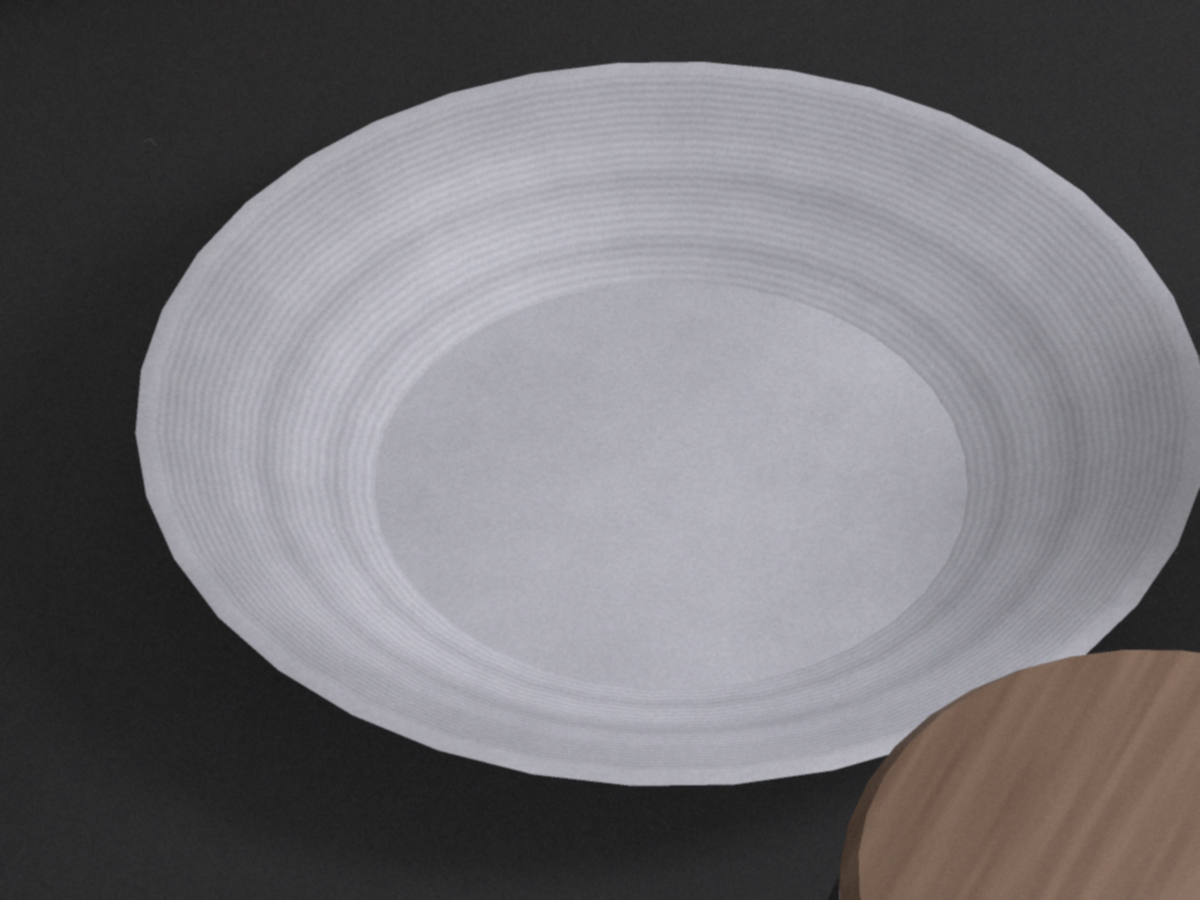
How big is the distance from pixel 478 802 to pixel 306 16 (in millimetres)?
193

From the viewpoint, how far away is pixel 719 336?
0.78m

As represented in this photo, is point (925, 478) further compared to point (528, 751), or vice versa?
point (925, 478)

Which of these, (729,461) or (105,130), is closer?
(729,461)

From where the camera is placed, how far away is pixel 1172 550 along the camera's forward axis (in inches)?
28.31

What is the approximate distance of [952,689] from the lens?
704 mm

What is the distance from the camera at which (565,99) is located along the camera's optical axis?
31.55 inches

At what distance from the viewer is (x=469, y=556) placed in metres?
0.74

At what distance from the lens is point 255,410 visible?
0.76m

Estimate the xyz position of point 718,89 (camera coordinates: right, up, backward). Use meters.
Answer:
(0.020, 0.060, -0.803)

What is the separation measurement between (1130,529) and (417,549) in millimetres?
111

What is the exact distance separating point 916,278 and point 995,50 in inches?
2.93

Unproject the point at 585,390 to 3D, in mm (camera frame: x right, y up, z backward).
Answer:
(-2, 10, -772)

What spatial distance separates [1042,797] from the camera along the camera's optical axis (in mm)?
543

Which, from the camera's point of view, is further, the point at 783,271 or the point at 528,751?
the point at 783,271

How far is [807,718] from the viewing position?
0.71 m

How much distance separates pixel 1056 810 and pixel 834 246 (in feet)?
0.85
